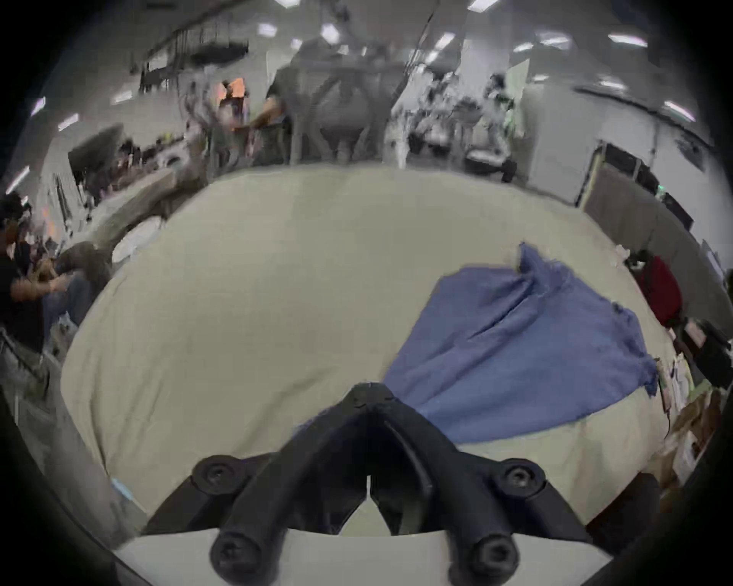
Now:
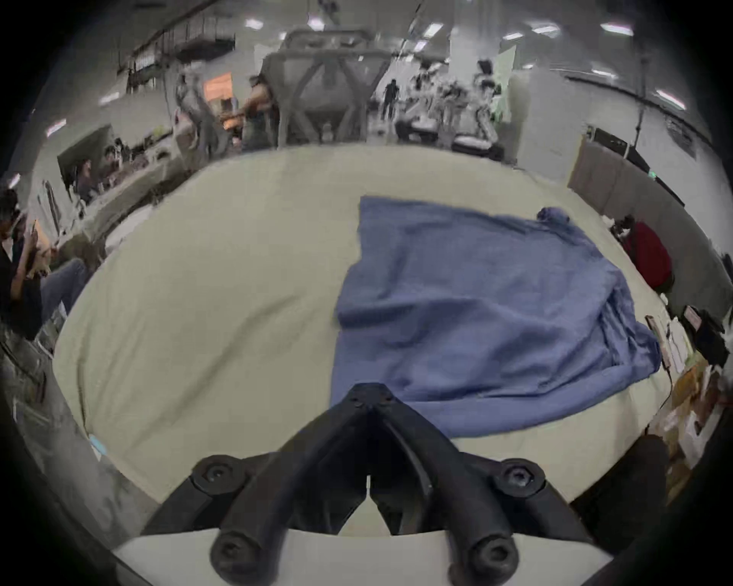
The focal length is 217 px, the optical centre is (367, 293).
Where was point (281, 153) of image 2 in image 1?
[294, 171]
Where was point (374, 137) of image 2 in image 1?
[387, 149]
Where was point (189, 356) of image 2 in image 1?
[212, 427]
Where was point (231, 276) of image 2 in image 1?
[249, 337]
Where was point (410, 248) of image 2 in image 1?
[438, 316]
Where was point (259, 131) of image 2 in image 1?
[271, 143]
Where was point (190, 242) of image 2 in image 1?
[200, 282]
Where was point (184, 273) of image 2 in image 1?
[196, 324]
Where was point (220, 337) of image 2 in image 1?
[245, 412]
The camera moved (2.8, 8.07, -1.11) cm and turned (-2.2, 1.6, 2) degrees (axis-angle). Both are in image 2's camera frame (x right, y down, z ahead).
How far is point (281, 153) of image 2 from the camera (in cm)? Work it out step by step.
Same point in image 1: (294, 171)
Lens distortion: too large to triangulate
Depth by eye ≈ 73.5 cm
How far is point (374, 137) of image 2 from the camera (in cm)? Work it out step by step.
Same point in image 1: (387, 149)
Lens distortion: too large to triangulate
Depth by eye ≈ 296.3 cm
